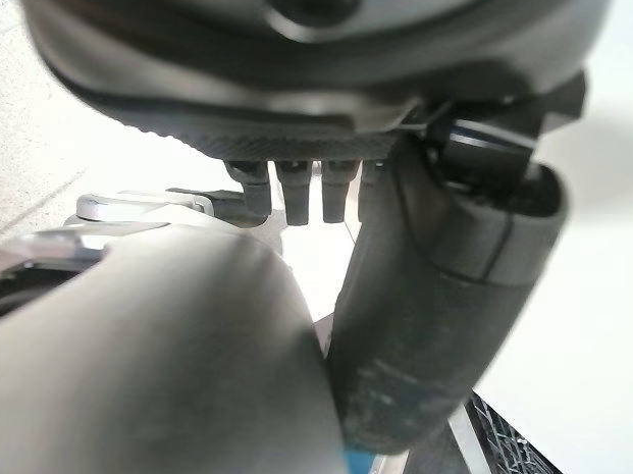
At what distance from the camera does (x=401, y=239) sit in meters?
0.05

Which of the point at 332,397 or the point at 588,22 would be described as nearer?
the point at 588,22

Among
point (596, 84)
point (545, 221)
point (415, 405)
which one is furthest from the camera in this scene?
point (596, 84)

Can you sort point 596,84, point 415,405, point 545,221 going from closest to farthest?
point 545,221 < point 415,405 < point 596,84

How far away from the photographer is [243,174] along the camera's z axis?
10.7 centimetres

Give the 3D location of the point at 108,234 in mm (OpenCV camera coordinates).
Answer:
(-60, 0, 94)

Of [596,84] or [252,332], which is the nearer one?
[252,332]

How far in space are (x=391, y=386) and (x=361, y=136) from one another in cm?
5.2

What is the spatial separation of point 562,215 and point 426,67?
3.0 centimetres

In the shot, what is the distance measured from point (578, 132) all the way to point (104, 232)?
171 millimetres

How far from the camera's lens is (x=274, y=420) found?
6.3 cm

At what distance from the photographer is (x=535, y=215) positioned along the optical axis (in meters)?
0.04

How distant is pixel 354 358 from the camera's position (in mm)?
65

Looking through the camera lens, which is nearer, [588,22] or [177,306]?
[588,22]

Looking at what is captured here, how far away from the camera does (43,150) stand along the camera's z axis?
0.61 metres

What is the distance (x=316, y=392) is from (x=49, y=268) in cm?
7.4

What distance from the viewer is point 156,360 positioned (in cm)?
6.5

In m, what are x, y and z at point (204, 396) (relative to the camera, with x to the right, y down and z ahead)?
(-0.022, 0.031, 0.061)

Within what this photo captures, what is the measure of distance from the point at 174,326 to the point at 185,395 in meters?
0.02

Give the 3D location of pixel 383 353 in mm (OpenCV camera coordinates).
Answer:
(13, 23, 59)

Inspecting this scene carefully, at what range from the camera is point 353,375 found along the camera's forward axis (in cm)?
6.7

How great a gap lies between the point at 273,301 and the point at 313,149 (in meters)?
0.04

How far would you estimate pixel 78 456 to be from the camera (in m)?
0.05
